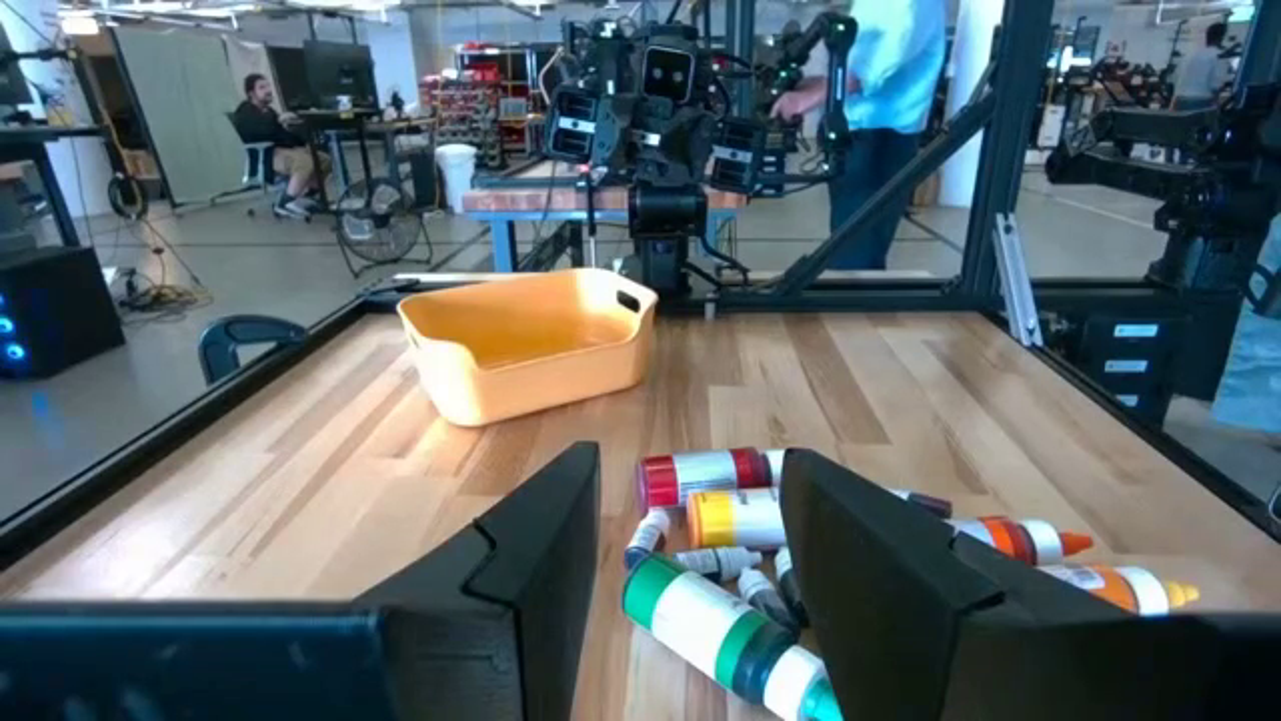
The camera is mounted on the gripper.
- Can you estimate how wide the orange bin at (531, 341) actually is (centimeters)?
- The width of the orange bin at (531, 341) is 19.4 centimeters.
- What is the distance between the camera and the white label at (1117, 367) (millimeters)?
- The range from the camera to the white label at (1117, 367) is 739 millimeters.
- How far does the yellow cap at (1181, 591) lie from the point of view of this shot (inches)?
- The camera is separated from the yellow cap at (1181, 591) by 12.0 inches.
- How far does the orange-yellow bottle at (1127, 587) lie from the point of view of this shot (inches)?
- Relative to the camera, the orange-yellow bottle at (1127, 587) sits at a depth of 11.5 inches.
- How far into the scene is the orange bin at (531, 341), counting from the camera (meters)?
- The range from the camera to the orange bin at (531, 341) is 0.641 meters.
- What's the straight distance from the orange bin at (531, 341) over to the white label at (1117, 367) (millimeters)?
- A string stretched from the orange bin at (531, 341) to the white label at (1117, 367) would measure 665 millimeters.
